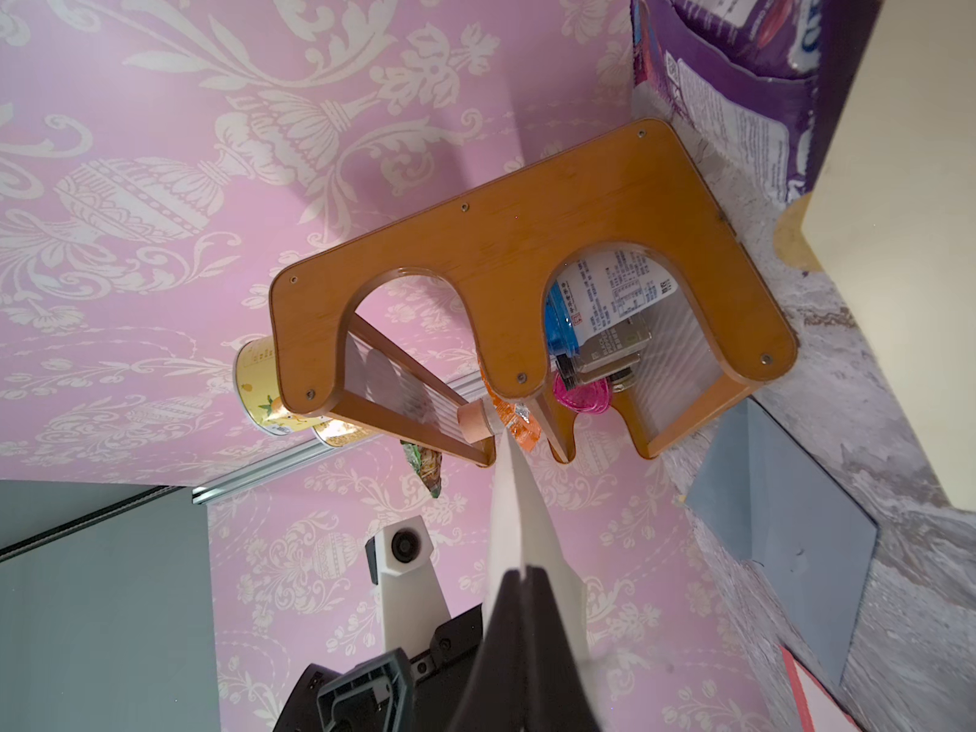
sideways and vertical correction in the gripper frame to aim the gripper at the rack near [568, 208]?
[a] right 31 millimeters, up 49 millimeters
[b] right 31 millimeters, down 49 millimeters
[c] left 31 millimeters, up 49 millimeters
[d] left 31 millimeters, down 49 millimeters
[a] right 31 millimeters, up 49 millimeters
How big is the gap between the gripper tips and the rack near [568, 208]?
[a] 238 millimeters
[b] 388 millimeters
[a] 238 millimeters
